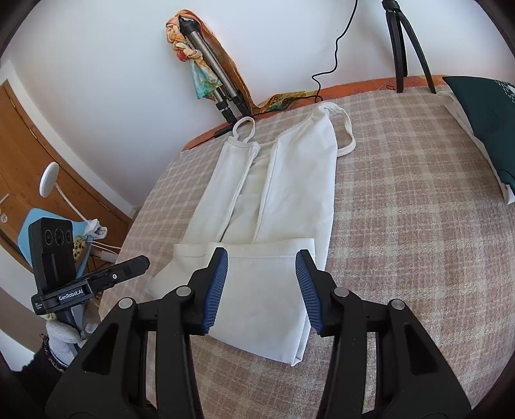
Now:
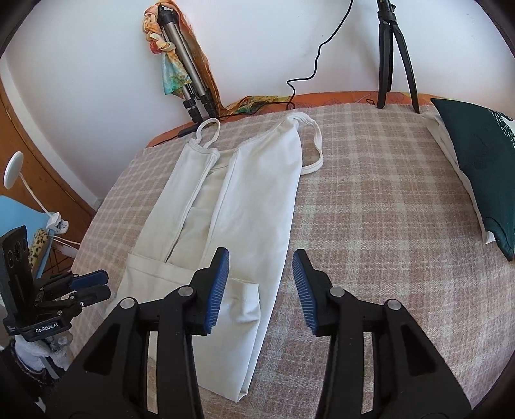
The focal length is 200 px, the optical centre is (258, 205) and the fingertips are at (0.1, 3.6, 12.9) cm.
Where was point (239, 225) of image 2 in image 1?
[288, 203]
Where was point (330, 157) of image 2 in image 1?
[361, 139]
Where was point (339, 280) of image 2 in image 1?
[381, 242]
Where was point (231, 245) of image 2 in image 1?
[282, 221]
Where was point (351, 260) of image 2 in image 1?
[389, 225]
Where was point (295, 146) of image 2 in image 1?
[329, 132]
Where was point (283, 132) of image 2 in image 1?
[316, 121]
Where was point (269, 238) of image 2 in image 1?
[316, 212]
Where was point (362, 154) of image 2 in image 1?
[389, 134]
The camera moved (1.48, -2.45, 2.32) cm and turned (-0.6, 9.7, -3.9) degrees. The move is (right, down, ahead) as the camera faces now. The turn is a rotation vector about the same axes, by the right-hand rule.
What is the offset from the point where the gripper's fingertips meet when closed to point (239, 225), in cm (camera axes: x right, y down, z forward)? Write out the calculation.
Match in image 1: (288, 203)
Lens distortion: small
With the camera's turn undone = (288, 203) rotated by (0.6, -9.7, 3.9) degrees = (254, 202)
Disparity in y = 202 − 225 = -23 px
Pixels from centre = 202 − 205 = -3 px
Depth = (focal length × move down − pixels from centre × move ahead) ÷ disparity = (200 × (-2.45) − (-3) × 2.32) ÷ (-23) = (-490 − (-6.96)) ÷ (-23) = -483.04 ÷ (-23) = 21.0 cm
Right of the camera = (x − centre x) × depth ÷ focal length = (239 − 258) × 21.0 ÷ 200 = -2.0 cm
Down from the camera = (y − centre y) × depth ÷ focal length = (225 − 205) × 21.0 ÷ 200 = 2.1 cm
From the fingertips = (right, down, depth) − fingertips = (-2.0, 2.1, 21.0) − (0.1, 3.6, 12.9) = (-2.1, -1.5, 8.1) cm
Would the fingertips close on that exact spot? no
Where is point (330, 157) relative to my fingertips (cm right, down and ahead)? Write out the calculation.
Match in image 1: (361, 139)
Lens distortion: too large to triangulate
Depth by eye ≈ 24.6 cm
Right of the camera ≈ 9.4 cm
Down from the camera ≈ -6.3 cm
From the fingertips = (right, down, depth) − fingertips = (9.4, -6.3, 24.6) − (0.1, 3.6, 12.9) = (9.3, -9.9, 11.7) cm
Would the fingertips close on that exact spot? no
